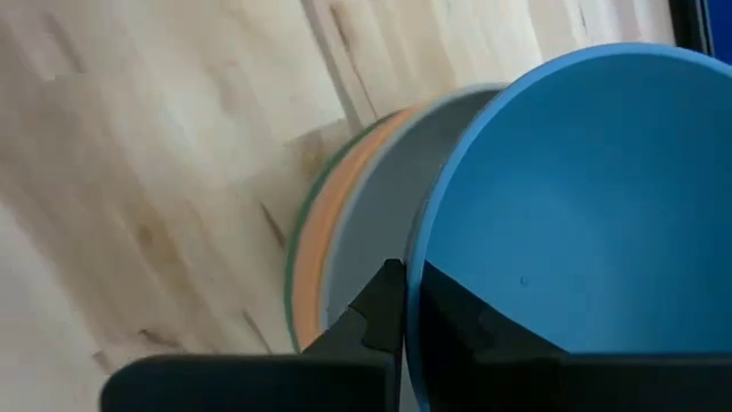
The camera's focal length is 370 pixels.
Q1. I need to know: is point x=585, y=315 nearer the camera than point x=101, y=311 is? (Y/N)
A1. Y

Q2. Give the range difference of point x=653, y=41 relative to point x=227, y=295. I need it in cm. Leave out the unit.
A2. 14.2

Q3. Check whether point x=496, y=246 lies at a greater depth than point x=142, y=253. (Y/N)
A3. N

Q4. I'd like the distance from the camera to point x=162, y=338. I need it in cm. Leave out the unit.
A4. 19.7

Q5. I'm wondering how far point x=227, y=295 is from point x=142, y=253. I need it in cm. Leave out the unit.
A5. 4.9

Q6. Please determine how far apart point x=101, y=311 and point x=585, y=315 are. I need it in cm. Leave out the unit.
A6. 22.3

